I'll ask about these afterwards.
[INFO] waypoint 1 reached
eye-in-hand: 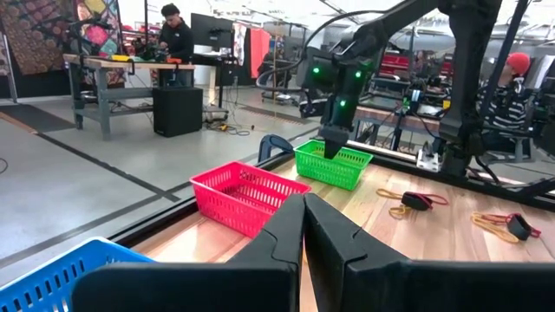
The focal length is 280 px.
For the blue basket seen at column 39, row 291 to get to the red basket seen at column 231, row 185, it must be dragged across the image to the right.
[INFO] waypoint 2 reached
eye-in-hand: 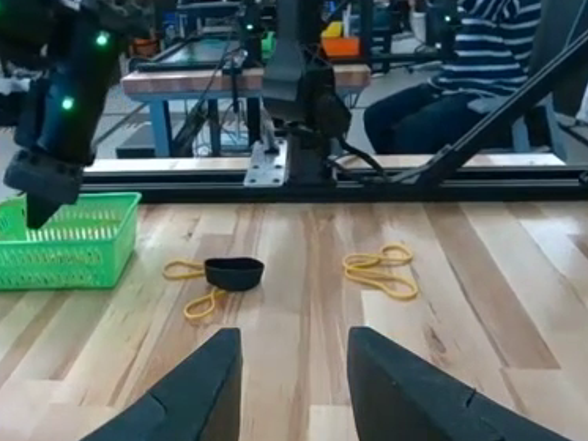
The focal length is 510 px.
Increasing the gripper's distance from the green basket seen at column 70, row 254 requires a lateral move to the right.
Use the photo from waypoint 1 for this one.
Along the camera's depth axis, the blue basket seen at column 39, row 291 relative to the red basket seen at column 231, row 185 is closer.
